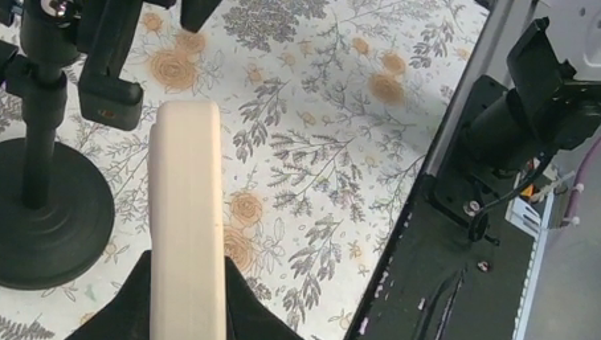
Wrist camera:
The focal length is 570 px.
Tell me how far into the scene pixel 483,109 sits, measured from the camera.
24.9 in
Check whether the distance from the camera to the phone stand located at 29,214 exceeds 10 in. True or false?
true
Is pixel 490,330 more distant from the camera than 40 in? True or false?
false
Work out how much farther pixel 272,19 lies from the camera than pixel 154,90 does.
4.3 in
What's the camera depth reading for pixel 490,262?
20.8 in
